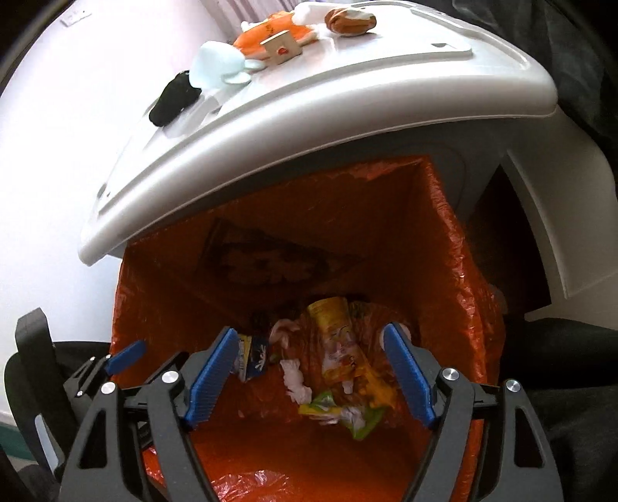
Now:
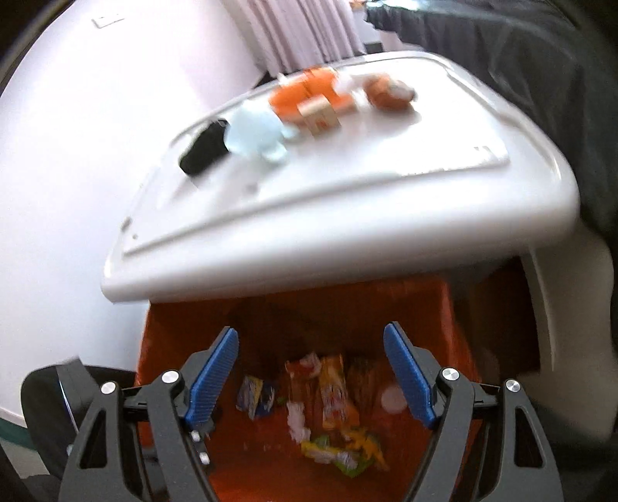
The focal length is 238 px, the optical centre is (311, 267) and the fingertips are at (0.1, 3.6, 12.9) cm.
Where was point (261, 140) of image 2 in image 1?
[224, 71]
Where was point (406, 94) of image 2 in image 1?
[363, 15]
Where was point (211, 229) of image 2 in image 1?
[175, 153]
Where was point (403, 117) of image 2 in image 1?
[363, 38]
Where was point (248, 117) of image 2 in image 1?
[210, 52]
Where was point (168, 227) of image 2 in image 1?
[137, 170]
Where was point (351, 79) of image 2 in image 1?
[309, 9]
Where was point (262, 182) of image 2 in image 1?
[225, 102]
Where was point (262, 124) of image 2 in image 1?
[224, 58]
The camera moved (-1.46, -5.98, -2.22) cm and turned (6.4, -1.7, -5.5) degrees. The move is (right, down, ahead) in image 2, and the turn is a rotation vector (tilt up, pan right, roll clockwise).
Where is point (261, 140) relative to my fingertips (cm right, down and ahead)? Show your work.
Match in image 1: (224, 71)
Lens distortion: too large to triangulate
Depth ≈ 22.2 cm
Right of the camera ≈ -5.3 cm
Down from the camera ≈ -13.4 cm
Offset = (right, down, depth) − fingertips = (-5.3, -13.4, 22.2) − (0.1, 3.6, 12.9) = (-5.4, -17.0, 9.3) cm
Between the fingers? no
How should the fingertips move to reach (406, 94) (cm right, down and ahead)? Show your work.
Match in image 1: (363, 15)
Lens distortion: too large to triangulate
Depth ≈ 19.5 cm
Right of the camera ≈ 10.4 cm
Down from the camera ≈ -19.1 cm
Offset = (right, down, depth) − fingertips = (10.4, -19.1, 19.5) − (0.1, 3.6, 12.9) = (10.3, -22.7, 6.6) cm
Between the fingers? no
